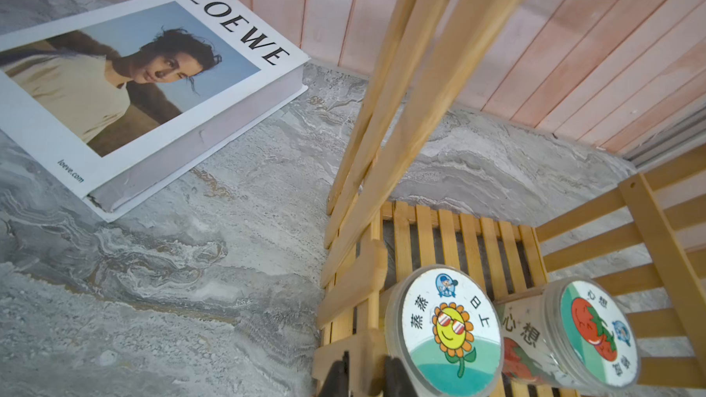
Compared with the fingertips, the sunflower lid @ (449,322) sits off to the side by 56 mm right.
Looking down the gripper's axis, the fingertips are behind the sunflower lid @ (449,322) by 66 mm.
